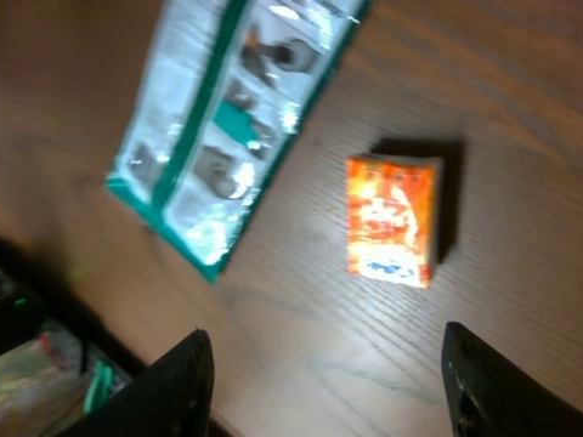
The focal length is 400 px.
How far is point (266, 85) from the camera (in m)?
0.26
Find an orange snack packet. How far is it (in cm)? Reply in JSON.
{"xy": [391, 182], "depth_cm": 21.9}
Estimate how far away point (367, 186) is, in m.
0.23
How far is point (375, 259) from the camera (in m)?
0.24
